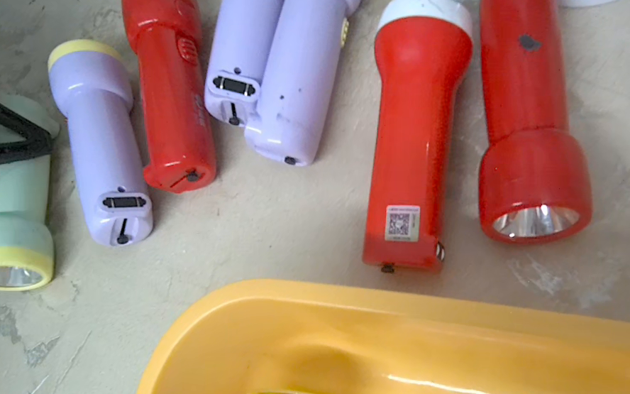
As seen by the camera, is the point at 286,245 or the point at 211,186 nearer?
the point at 286,245

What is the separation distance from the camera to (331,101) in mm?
291

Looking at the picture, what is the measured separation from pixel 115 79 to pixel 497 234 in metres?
0.257

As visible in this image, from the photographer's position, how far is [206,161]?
295mm

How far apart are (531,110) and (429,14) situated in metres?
0.062

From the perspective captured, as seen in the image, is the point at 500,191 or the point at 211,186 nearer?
the point at 500,191

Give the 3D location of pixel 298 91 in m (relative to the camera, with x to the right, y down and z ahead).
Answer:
(-0.007, -0.049, 0.260)

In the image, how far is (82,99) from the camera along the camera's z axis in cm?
33.2

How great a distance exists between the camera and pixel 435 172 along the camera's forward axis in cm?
21.8

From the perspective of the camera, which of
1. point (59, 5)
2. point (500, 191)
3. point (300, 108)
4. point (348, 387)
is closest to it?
point (500, 191)

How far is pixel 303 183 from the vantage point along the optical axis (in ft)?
0.922

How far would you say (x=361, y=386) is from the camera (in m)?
0.222

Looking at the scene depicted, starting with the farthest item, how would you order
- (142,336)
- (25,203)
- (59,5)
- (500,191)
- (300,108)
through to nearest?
(59,5) → (25,203) → (142,336) → (300,108) → (500,191)

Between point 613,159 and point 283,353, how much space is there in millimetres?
178

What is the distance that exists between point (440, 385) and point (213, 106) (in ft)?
0.621

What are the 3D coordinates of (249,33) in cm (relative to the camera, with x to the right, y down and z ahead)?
(-3.4, -8.3, 28.8)

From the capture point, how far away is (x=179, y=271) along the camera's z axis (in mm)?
300

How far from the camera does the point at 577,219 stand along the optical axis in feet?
0.608

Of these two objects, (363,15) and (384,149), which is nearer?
(384,149)

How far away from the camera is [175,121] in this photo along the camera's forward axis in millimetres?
298

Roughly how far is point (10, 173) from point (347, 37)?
23.5 centimetres

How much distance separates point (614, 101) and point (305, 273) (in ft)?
0.569

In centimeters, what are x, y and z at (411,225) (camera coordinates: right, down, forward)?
(4.4, 1.2, 21.0)
